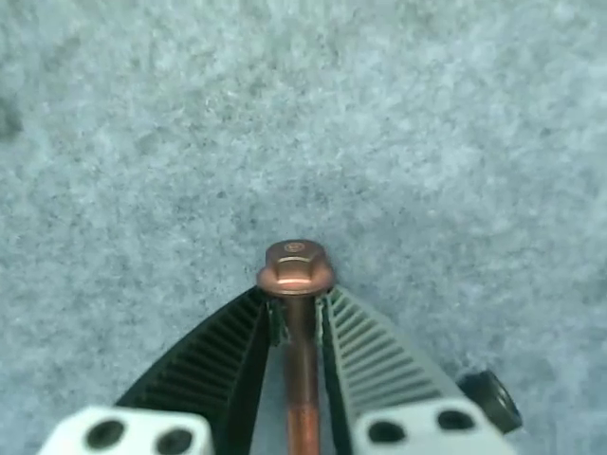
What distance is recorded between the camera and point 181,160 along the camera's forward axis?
11.4 centimetres

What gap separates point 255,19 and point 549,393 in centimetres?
13.6

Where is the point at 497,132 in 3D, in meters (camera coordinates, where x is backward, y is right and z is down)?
(-0.106, 0.048, -0.023)

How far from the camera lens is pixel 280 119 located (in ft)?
0.356

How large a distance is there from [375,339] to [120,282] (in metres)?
0.078

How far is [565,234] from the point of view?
4.49 inches

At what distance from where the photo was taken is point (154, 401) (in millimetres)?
81

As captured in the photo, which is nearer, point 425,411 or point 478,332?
point 425,411

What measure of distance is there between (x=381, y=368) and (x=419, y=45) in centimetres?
7.4

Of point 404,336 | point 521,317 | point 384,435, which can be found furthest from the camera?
point 521,317

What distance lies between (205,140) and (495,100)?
7.3cm

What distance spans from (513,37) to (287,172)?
0.062 m

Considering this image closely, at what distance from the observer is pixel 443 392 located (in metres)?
0.079

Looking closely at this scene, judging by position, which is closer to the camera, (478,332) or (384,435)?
(384,435)

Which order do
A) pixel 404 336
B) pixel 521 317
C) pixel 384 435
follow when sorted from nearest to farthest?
pixel 384 435 < pixel 404 336 < pixel 521 317

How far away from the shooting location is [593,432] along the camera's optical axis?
0.137m

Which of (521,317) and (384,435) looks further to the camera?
(521,317)

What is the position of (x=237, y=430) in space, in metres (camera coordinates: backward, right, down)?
(-0.087, -0.013, 0.041)

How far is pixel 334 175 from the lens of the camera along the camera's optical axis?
112mm

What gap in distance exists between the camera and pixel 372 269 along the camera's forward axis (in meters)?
0.121

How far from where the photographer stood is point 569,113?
0.340ft

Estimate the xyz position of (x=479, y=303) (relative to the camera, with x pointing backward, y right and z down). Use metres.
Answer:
(-0.123, 0.050, 0.022)

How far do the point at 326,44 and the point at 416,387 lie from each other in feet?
0.257
